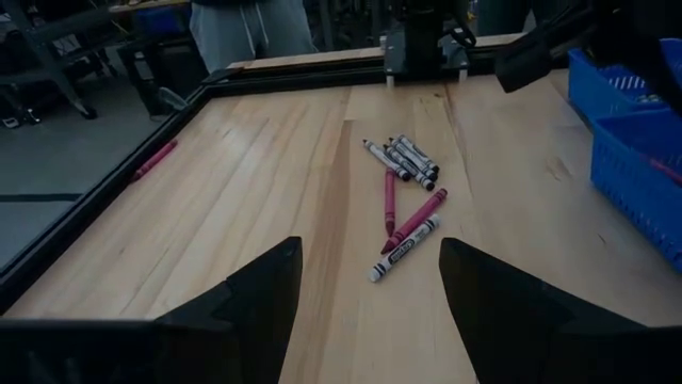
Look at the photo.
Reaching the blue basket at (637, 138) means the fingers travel 23.7 cm right, 0.2 cm up and 19.1 cm forward.
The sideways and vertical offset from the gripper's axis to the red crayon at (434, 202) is 7.0 cm right and 5.5 cm down.
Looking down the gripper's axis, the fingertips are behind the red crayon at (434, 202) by 19.0 cm.
